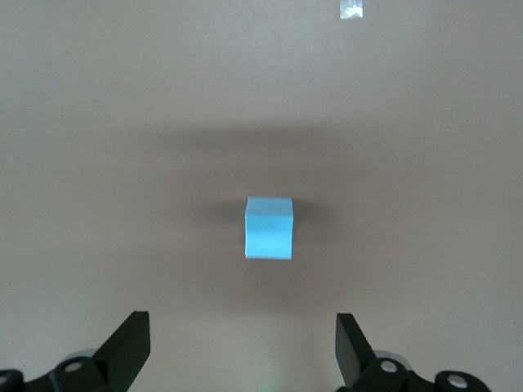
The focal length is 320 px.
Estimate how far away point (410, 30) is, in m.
0.35
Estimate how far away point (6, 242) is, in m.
0.47
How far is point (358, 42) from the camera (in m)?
0.36
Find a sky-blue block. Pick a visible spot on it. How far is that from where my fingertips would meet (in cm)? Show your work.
Where the fingertips would meet: pixel (244, 319), depth ≈ 16.4 cm
Sky-blue block: pixel (270, 216), depth ≈ 38.6 cm
Ahead = object depth - fingertip depth = 38.6 - 16.4 = 22.2 cm
Right of the fingertips ≈ 1.8 cm
Down from the fingertips ≈ -4.2 cm
Distance = sqrt(ahead^2 + right^2 + down^2) = sqrt(22.2^2 + 1.8^2 + (-4.2)^2) = 22.7 cm
